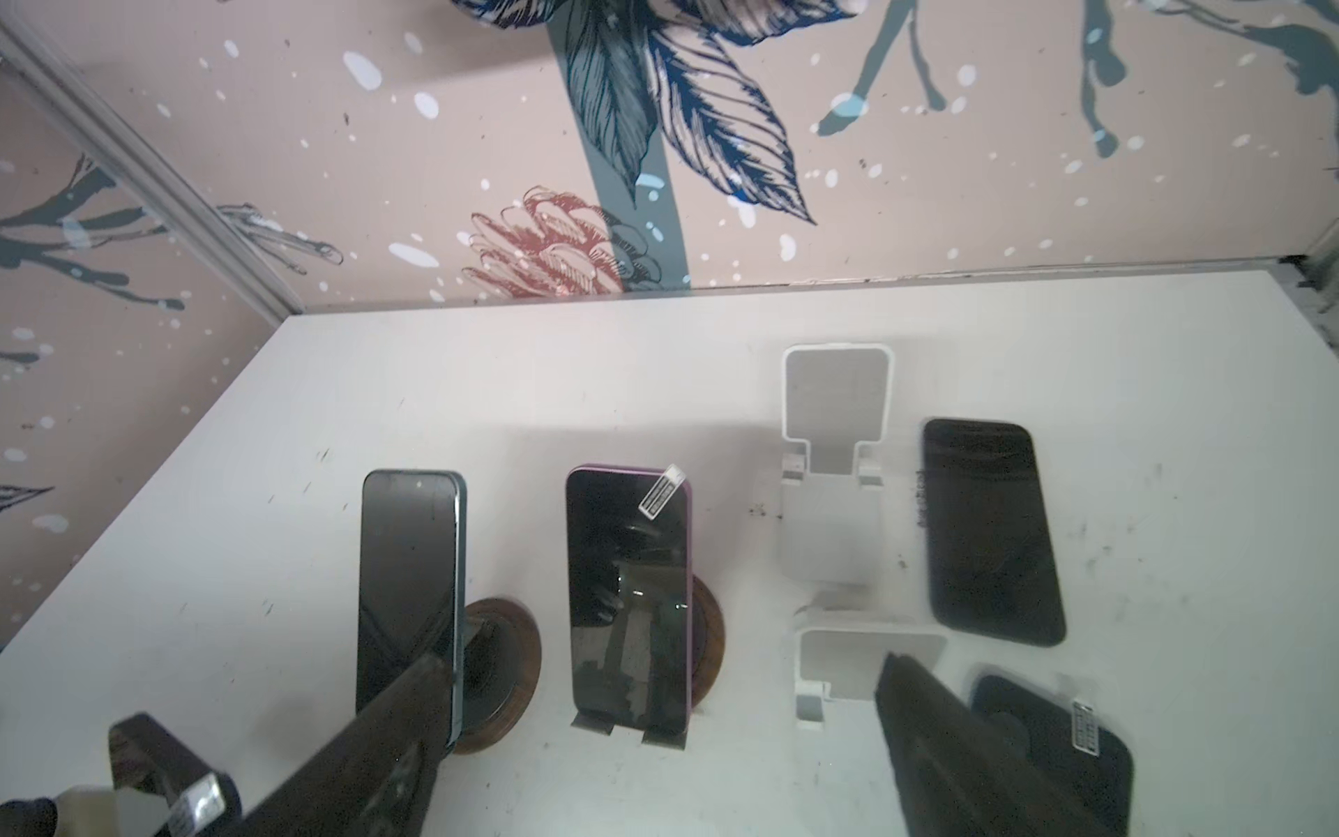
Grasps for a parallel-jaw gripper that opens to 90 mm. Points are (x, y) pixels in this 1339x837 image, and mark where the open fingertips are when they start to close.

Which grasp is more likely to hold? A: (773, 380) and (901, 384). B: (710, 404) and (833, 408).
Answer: A

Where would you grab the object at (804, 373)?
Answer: [[772, 387], [901, 385]]

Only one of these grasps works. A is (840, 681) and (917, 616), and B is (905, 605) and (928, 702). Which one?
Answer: B

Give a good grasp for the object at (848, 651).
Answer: [[853, 610], [868, 686]]

